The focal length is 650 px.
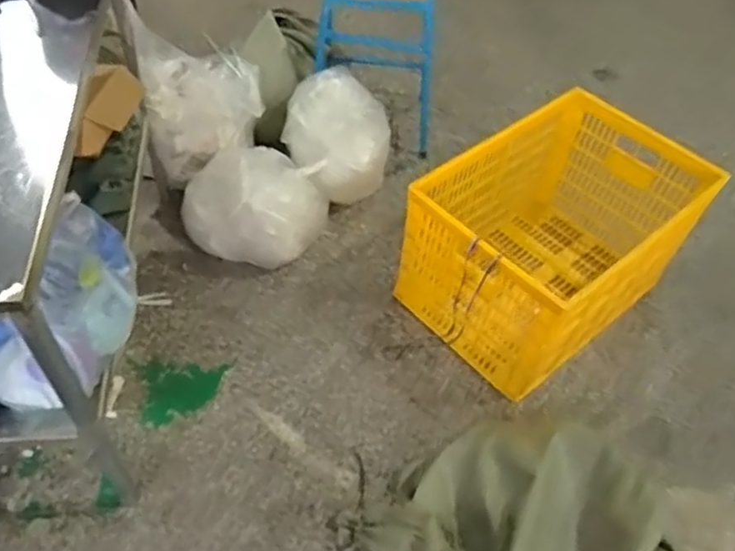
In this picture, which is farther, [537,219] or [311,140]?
[537,219]

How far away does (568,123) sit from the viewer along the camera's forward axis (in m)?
2.012

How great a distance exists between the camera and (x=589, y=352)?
6.190ft

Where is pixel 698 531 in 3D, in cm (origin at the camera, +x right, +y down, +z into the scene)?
(77.5, 60.0, 153.7)

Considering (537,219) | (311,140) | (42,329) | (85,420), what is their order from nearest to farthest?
(42,329) < (85,420) < (311,140) < (537,219)

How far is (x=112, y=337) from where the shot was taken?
118.6 cm

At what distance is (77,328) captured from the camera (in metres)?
1.114

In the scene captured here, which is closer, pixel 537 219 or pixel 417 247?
pixel 417 247

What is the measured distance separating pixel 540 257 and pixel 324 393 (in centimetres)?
85.3

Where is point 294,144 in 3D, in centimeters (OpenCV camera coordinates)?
(-22.5, -40.0, 199.2)

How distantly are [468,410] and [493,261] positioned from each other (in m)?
0.425

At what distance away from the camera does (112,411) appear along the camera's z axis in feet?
5.143

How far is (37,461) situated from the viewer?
1.463 m

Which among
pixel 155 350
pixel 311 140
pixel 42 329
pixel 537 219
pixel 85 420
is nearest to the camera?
pixel 42 329

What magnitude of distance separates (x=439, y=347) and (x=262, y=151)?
2.662 feet

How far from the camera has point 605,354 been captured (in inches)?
73.43

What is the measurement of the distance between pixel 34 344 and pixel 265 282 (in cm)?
97.7

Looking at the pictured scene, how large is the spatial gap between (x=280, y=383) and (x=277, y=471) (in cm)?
24.7

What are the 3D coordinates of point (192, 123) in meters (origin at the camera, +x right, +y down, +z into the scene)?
(-0.523, -0.451, 1.921)

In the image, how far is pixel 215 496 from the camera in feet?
4.762

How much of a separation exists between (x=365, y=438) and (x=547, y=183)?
1031mm

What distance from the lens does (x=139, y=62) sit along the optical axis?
167.1 cm
